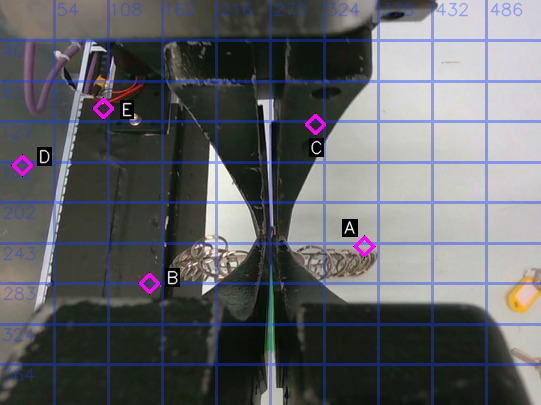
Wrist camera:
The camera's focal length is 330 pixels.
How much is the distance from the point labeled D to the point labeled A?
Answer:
approximately 40.4 cm
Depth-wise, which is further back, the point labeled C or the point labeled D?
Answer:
the point labeled D
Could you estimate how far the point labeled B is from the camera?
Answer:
approximately 34.9 cm
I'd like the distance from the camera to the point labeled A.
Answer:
approximately 36.6 cm
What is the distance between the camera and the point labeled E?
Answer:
approximately 40.1 cm
